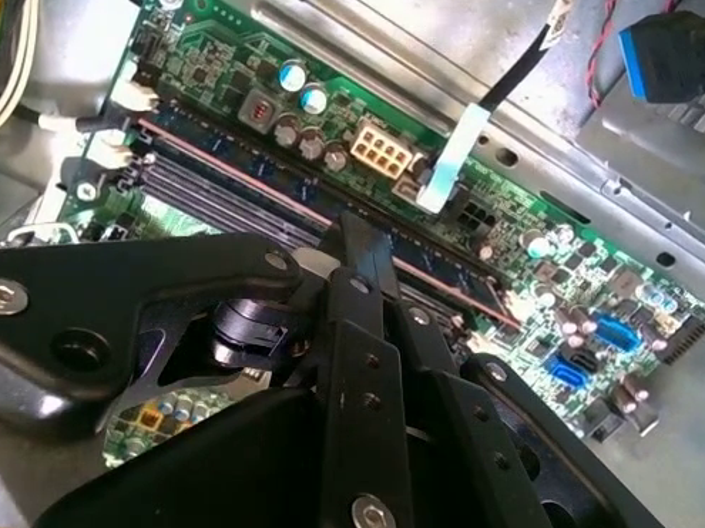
How distant is the spot at pixel (379,94) from the spot at pixel (101,168)? (Unit: inches)

About 3.7 in.

How distant is the spot at pixel (527,450) from the spot at pixel (128,252)? (Unit: inches)

About 3.1 in.

How distant is the spot at pixel (306,202) from the spot at pixel (489,91)? (Unit: inches)

About 2.7 in.

Along the camera's viewing axis, how much farther is the spot at pixel (101,168) than the spot at pixel (527,450)? (Unit: inches)

About 2.8 in.

How far from the camera would you say the spot at pixel (379,94) is? (Unit: inches)

About 7.4 in.

What's the camera's distance to the spot at pixel (128,252)? (Unit: inches)

About 3.6 in.

From this vantage point, how far off is the spot at pixel (489,91)? (Unit: inches)

About 7.1 in.

depth from camera for the spot at pixel (306,202)
(Unit: inches)

About 6.8 in.

